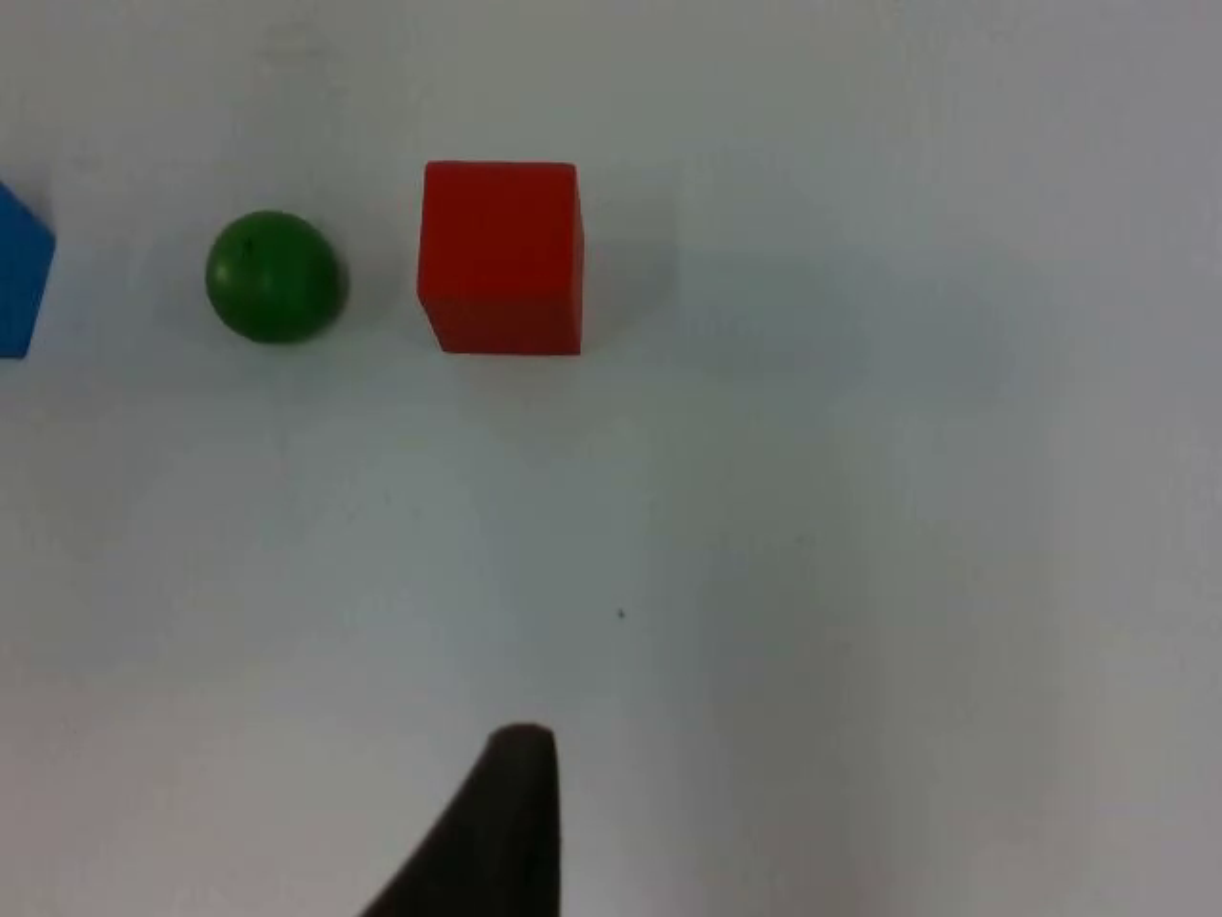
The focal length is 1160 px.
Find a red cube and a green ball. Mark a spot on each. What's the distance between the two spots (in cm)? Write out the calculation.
Red cube: pixel (499, 258), depth ≈ 35.7 cm
Green ball: pixel (273, 277), depth ≈ 37.7 cm
Offset across the image ≈ 7.4 cm
Depth offset = 37.7 − 35.7 = 2.0 cm
Distance = √(offset across the image² + depth offset²) = √(7.4² + 2.0²) = 7.7 cm
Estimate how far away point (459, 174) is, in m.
0.366
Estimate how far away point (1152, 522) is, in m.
0.381
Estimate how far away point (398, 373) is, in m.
0.405
